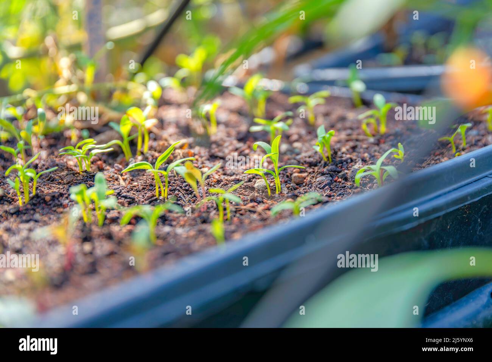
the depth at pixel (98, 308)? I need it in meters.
Approximately 0.254 meters.
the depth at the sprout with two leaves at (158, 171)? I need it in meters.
Approximately 0.352 meters.
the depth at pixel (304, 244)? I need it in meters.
Approximately 0.288 meters.
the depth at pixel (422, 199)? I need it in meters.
Approximately 0.320 meters.
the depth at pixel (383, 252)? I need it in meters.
Approximately 0.317 meters.
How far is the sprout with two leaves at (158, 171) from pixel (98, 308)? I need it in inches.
Approximately 4.4 inches.
